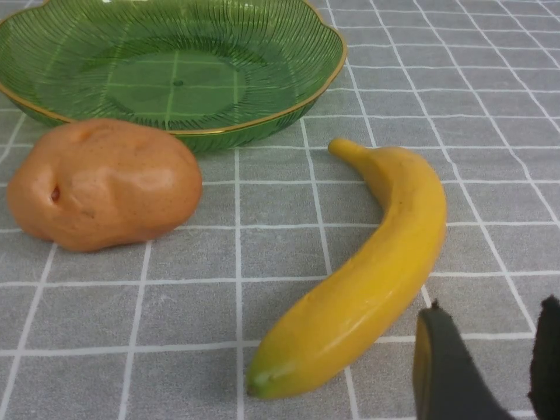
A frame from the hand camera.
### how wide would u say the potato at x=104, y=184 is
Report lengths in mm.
About 65 millimetres

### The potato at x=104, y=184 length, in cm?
About 9.3 centimetres

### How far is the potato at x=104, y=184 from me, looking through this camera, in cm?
About 24.6 centimetres

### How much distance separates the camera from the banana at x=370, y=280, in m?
About 0.226 metres

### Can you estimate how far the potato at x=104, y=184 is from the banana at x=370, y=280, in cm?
About 12.9 centimetres

